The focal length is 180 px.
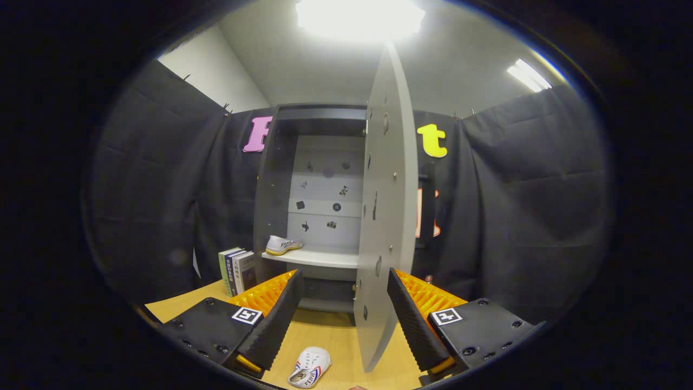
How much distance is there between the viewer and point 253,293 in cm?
9.0

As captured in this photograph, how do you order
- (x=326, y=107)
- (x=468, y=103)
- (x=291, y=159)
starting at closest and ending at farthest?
1. (x=326, y=107)
2. (x=291, y=159)
3. (x=468, y=103)

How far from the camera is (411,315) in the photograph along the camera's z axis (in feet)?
0.261

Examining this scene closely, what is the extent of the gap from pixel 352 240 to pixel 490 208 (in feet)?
2.540

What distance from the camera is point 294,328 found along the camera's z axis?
0.440m

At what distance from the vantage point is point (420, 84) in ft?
5.049

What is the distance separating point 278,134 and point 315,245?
558 mm

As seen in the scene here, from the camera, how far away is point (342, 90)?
189.3 cm

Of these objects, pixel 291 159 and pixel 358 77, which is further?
pixel 358 77

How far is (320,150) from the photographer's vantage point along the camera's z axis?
825 mm

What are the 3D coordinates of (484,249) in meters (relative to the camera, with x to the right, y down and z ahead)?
(0.730, 0.296, 0.733)

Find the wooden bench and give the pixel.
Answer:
[335, 336]

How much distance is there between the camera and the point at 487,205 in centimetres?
77.2

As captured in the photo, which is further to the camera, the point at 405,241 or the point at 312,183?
the point at 312,183

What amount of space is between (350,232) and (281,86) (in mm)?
2478

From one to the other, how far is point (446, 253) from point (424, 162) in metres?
0.585

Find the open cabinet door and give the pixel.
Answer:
(386, 216)

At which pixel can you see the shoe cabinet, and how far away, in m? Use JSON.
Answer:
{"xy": [319, 189], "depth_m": 0.797}

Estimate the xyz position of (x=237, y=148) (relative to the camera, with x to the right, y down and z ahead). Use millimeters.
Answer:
(-718, -394, 917)

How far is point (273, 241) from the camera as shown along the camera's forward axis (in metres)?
0.516
